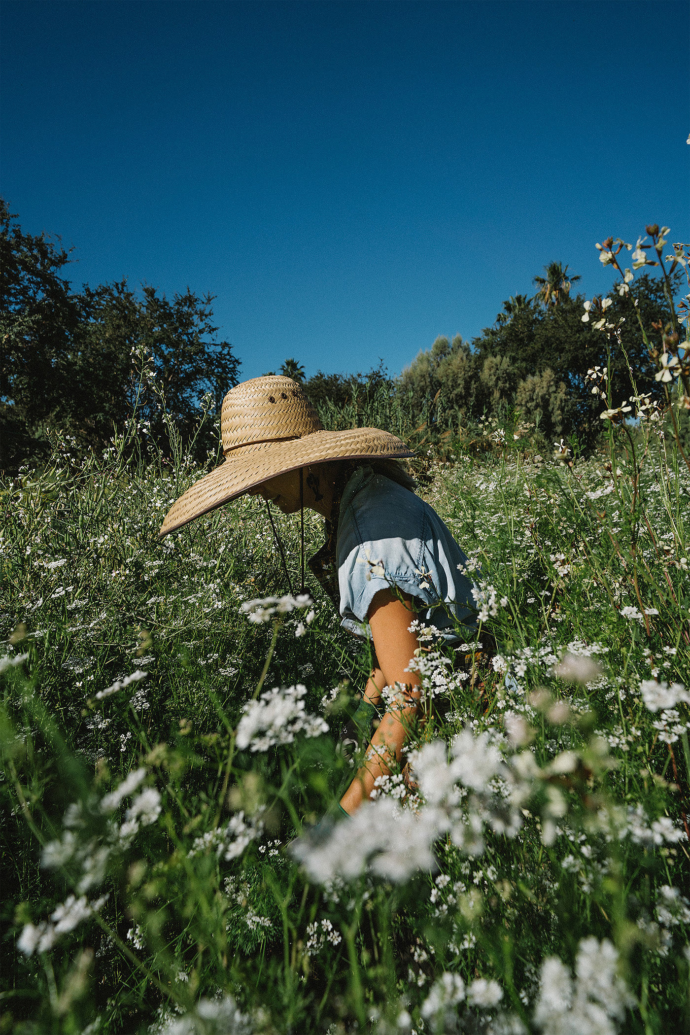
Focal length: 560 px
[request] the depth at the straw hat at [272, 445] (mm)? Tell me briefly.
[reply] 1130mm or so.
[request] Which is the far one, the wide hat brim at [278, 463] or the black cord on hat at [302, 528]? Tell me briefly.
[reply] The black cord on hat is more distant.
[request] What's the distance to the shirt sleeve at [381, 547] from the camera position (mm)? Tell me briefly.
[reply] About 897mm.
[request] Say the depth of the point at [287, 407]. Give it in mm. Tell me briefly.
[reply] It's 1178mm away.
[request] Let me know the depth of the point at [281, 409]. Give it in mm. Tell me briefly.
[reply] Maybe 1170mm.
[request] Report the depth value at the point at [252, 425]. Give it in mm. Tell me briefly.
[reply] It's 1167mm away.
